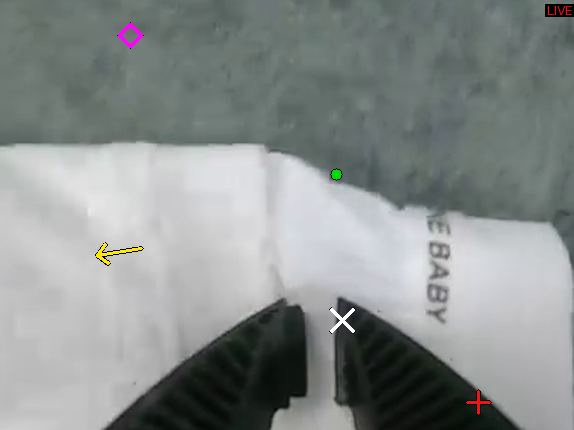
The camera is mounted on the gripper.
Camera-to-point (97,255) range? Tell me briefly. Depth: 0.131 m.
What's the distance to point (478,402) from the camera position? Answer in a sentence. It's about 0.100 m away.
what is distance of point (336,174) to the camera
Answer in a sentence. It's roughly 0.133 m from the lens.
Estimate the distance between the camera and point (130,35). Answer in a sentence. Point (130,35) sits about 0.130 m away.
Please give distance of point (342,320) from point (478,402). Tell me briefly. About 0.033 m apart.
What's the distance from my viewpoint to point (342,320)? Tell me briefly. Close to 0.126 m.
